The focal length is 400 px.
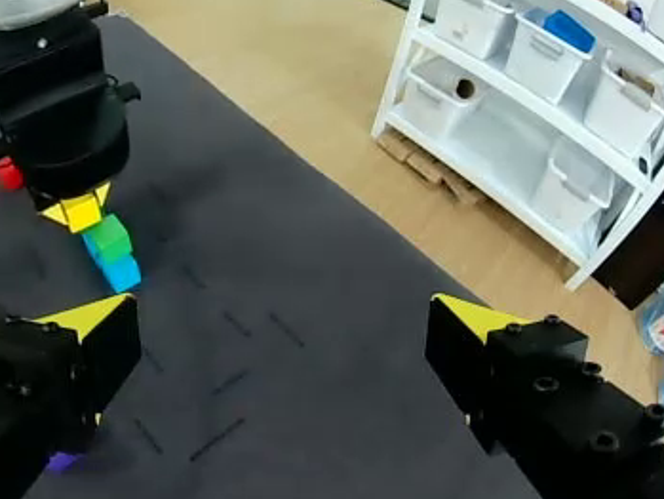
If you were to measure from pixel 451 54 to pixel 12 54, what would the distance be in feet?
4.738

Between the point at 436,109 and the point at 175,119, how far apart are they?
1241 mm

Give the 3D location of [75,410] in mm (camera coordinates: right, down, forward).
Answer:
(-51, 37, 67)

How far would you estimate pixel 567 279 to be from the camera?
1.496 m

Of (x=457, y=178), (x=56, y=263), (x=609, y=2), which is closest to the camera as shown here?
(x=56, y=263)

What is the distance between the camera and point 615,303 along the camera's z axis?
145.0 centimetres

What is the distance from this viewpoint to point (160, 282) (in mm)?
373

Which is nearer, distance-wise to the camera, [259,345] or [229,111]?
[259,345]

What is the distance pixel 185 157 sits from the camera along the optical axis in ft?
1.567

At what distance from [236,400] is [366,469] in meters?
0.126

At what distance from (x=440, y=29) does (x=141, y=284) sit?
1398 mm

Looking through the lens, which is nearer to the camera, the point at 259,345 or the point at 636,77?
the point at 259,345

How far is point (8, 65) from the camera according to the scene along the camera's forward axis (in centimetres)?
13.5

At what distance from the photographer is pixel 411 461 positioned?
0.324 m

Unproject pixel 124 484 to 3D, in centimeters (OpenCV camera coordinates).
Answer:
(-15.6, 20.3, 25.5)

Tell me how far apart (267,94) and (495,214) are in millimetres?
1213

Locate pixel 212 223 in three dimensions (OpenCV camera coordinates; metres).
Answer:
(-0.131, -0.026, 0.429)

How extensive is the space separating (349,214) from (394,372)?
0.198 meters

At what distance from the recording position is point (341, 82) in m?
2.030

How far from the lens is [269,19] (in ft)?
7.668

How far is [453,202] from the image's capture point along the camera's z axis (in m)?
1.636

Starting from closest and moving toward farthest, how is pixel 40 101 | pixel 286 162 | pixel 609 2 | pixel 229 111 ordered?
pixel 40 101 → pixel 286 162 → pixel 229 111 → pixel 609 2

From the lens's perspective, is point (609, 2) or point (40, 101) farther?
point (609, 2)
